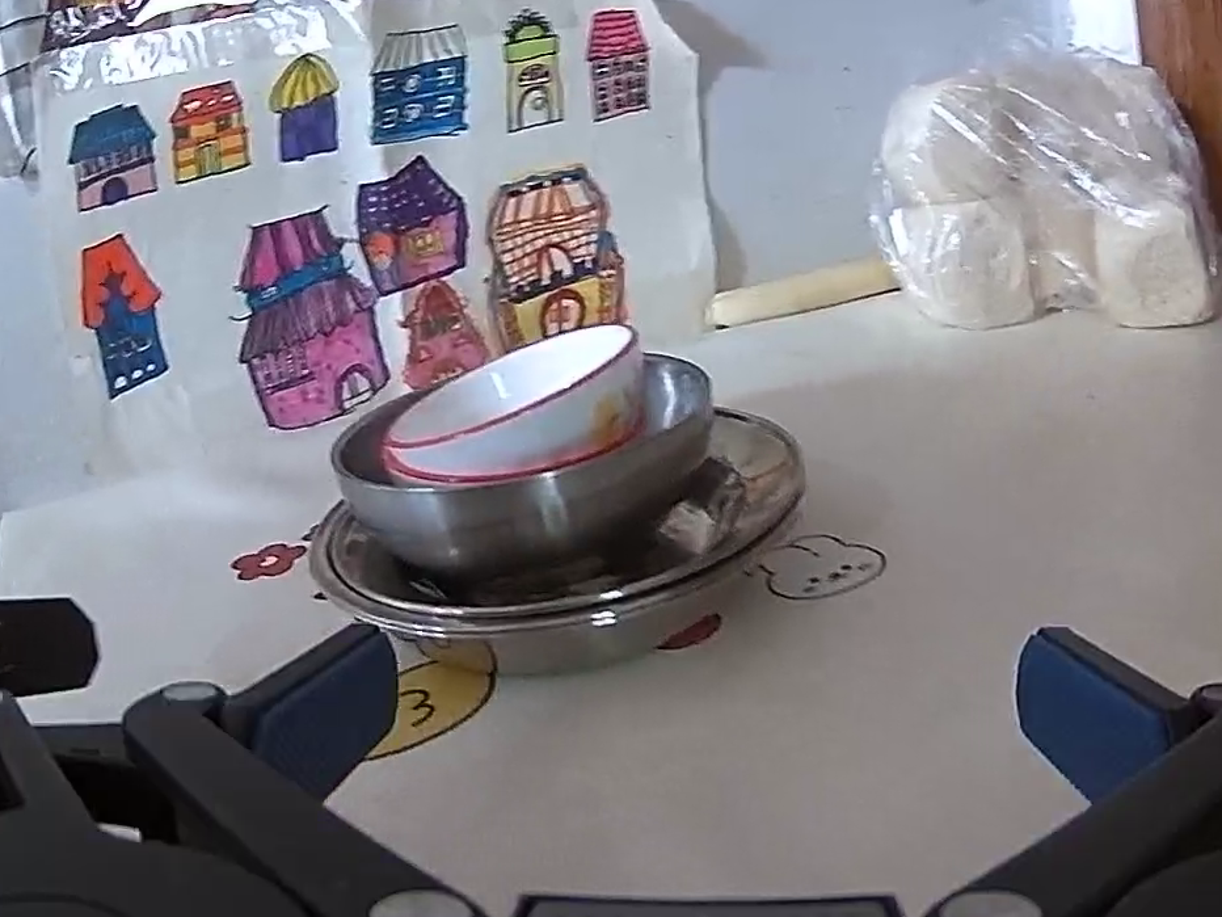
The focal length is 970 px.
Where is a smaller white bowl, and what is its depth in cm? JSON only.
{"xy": [567, 396], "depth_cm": 27.7}
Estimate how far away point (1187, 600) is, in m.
0.260
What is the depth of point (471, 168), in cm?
51.2
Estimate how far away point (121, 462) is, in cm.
45.3
